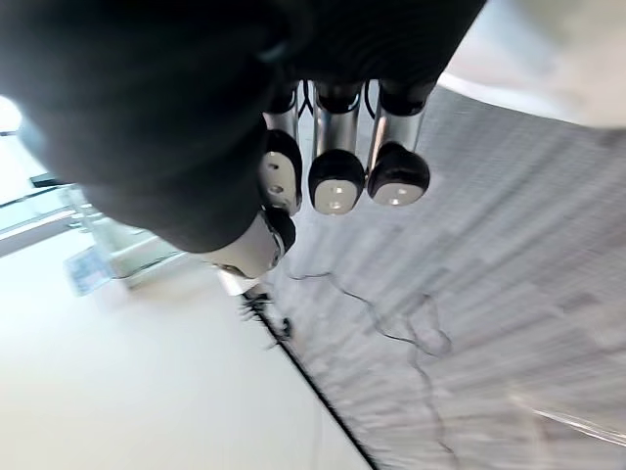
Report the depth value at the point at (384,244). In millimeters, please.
About 960mm from the camera.
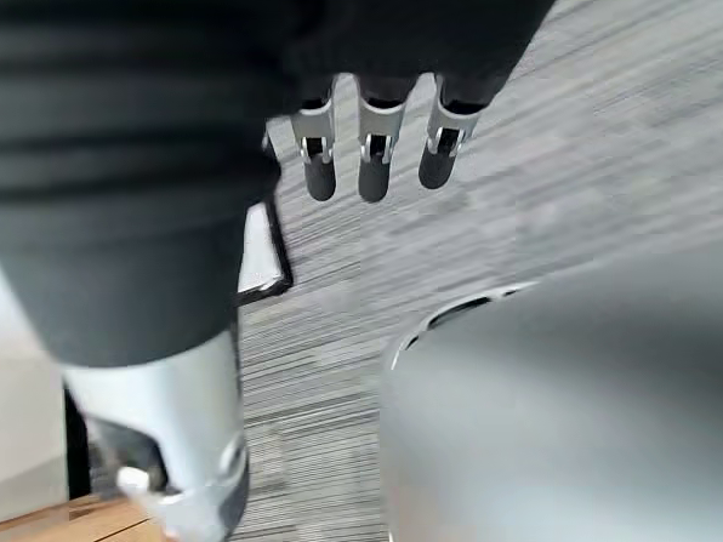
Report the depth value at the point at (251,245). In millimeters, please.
About 692mm from the camera.
